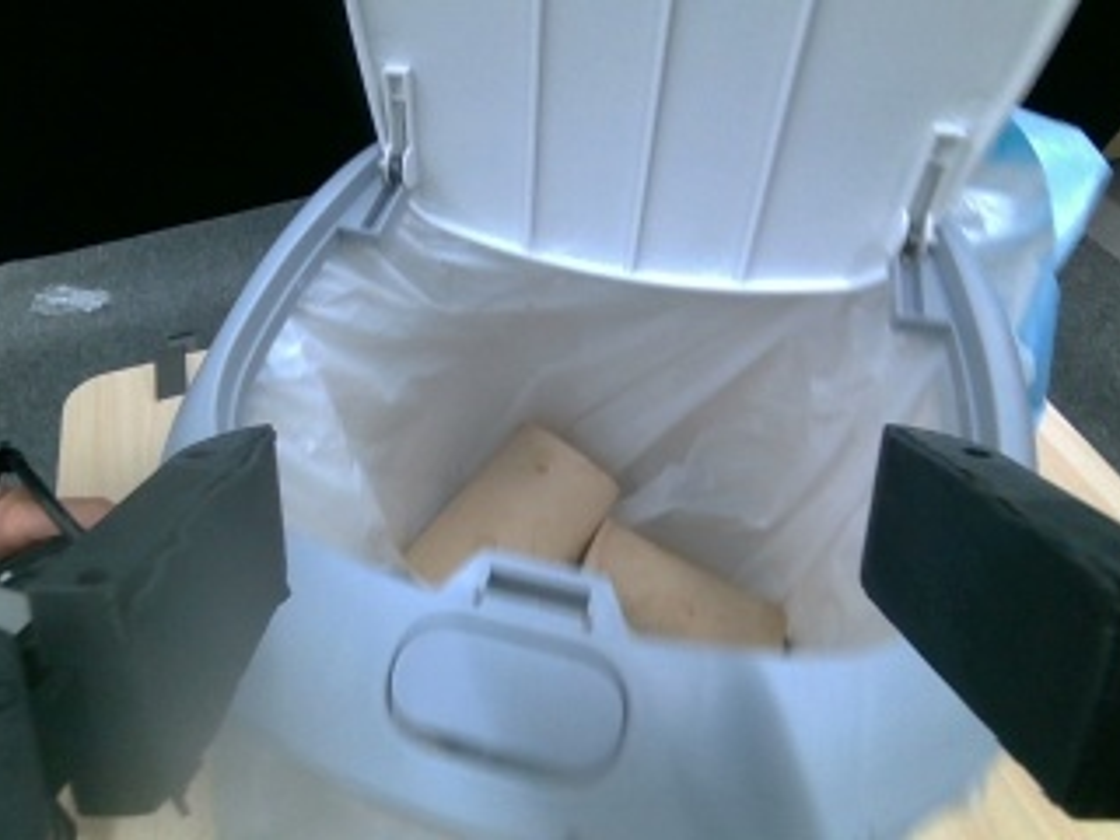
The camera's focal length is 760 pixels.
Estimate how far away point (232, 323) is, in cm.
18.9
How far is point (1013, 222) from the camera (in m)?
0.197
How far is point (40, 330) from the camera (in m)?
1.476
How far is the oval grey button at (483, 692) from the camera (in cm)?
12.9
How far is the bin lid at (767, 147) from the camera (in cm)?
20.3
